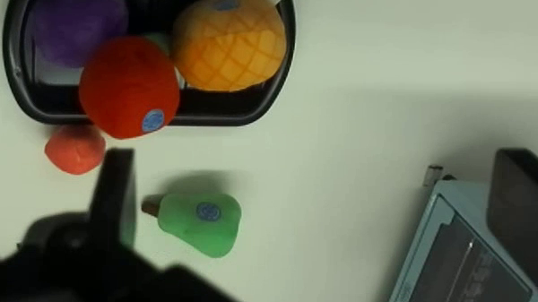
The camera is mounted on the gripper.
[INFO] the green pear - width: 0.08 meters
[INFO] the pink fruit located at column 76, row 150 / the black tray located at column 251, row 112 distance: 0.17 meters
